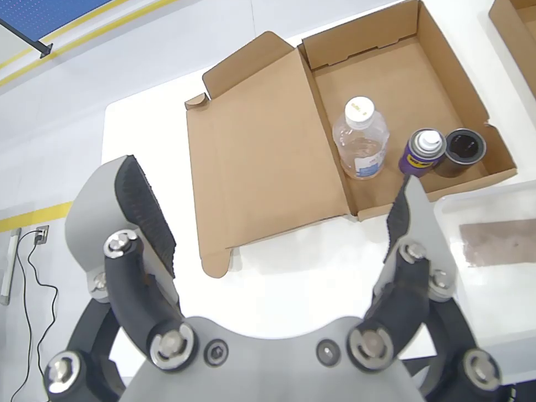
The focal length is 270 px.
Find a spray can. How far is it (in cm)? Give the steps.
Position in the image: (426, 145)
Edge pixels: (406, 146), (440, 160)
Size in the image = √((440 − 406)² + (160 − 146)²) = 37 px
True size ≈ 4.4 cm
Depth = focal length × true size ÷ size in the image = 270 × 4.4 ÷ 37 = 32.1 cm
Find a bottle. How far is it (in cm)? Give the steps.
Position in the image: (359, 133)
Edge pixels: (337, 146), (387, 129)
Size in the image = √((387 − 337)² + (146 − 129)²) = 53 px
True size ≈ 6.1 cm
Depth = focal length × true size ÷ size in the image = 270 × 6.1 ÷ 53 = 31.1 cm
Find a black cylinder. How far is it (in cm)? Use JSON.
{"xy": [465, 151], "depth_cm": 34.8}
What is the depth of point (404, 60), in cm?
47.2
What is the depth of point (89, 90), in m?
1.981
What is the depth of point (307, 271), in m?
0.419
